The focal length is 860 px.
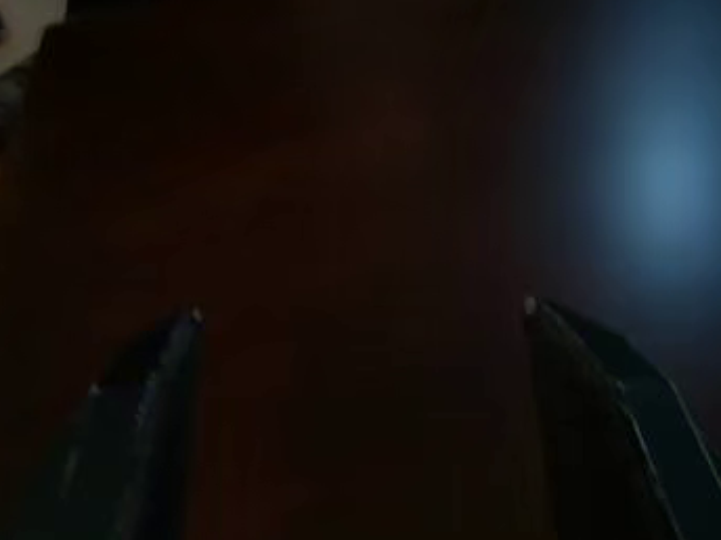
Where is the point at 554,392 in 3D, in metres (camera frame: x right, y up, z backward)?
(0.023, -0.014, -0.105)

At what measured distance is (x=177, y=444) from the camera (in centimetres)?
9.1

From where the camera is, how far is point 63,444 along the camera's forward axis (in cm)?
8.0

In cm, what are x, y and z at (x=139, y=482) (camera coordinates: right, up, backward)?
(-2.0, -1.9, -7.7)

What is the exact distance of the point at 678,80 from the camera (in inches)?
16.56

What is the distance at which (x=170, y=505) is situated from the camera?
0.085 meters

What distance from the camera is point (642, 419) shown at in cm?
8.4

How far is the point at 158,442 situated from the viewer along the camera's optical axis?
83mm

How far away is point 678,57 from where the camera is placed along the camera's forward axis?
43.6 centimetres

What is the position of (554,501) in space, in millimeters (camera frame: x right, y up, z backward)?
(22, -26, -101)

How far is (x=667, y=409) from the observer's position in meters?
0.086

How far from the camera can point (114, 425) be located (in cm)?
8.2
